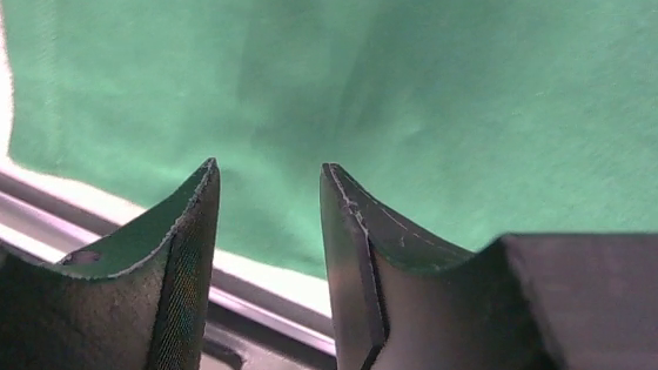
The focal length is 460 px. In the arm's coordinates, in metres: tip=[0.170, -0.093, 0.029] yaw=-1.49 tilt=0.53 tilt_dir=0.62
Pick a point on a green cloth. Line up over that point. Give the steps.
Green cloth: at (416, 9)
Where the gripper would land: (288, 146)
Error right in the image: about 0.038 m
Error up in the image: about 0.051 m
Image right, in the arm's axes = (cos(yaw), sin(yaw)) = (cos(-1.49), sin(-1.49)) = (0.081, -0.997)
Image up, in the arm's axes = (-sin(yaw), cos(yaw)) = (0.997, 0.081)
Move = error right * image right + error up * image up = 0.038 * (0.081, -0.997) + 0.051 * (0.997, 0.081) = (0.054, -0.034) m
New position = tip + move = (0.170, -0.093) + (0.054, -0.034) = (0.224, -0.127) m
Distance to move = sqrt(0.054^2 + (-0.034)^2) = 0.064 m
Lined up before the move (within 0.02 m)? 0.064 >= 0.02, so no
